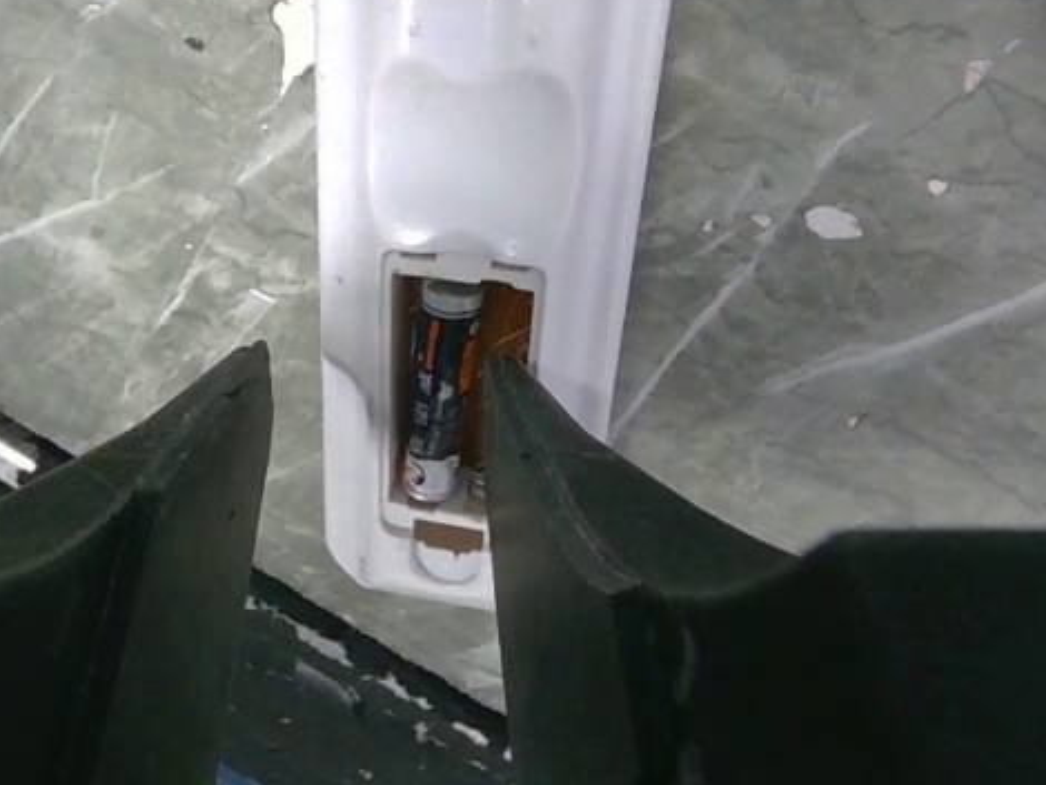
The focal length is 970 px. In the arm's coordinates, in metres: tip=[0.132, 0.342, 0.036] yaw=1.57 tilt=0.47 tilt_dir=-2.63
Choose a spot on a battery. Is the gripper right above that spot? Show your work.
Battery: at (448, 299)
Spot straight below the gripper: (386, 341)
Gap right in the image ≈ 0.010 m
Gap up in the image ≈ 0.010 m
Image right, in the arm's axes = (cos(yaw), sin(yaw)) = (cos(1.57), sin(1.57)) = (0.001, 1.000)
Image up, in the arm's axes = (-sin(yaw), cos(yaw)) = (-1.000, 0.001)
Move = gap right × image right + gap up × image up = 0.010 × (0.001, 1.000) + 0.010 × (-1.000, 0.001) = (-0.010, 0.010) m
New position = tip + move = (0.132, 0.342) + (-0.010, 0.010) = (0.122, 0.352) m
Length of the move = √((-0.010)² + 0.010²) = 0.014 m
Lined up (within 0.02 m)? 0.014 < 0.02, so yes
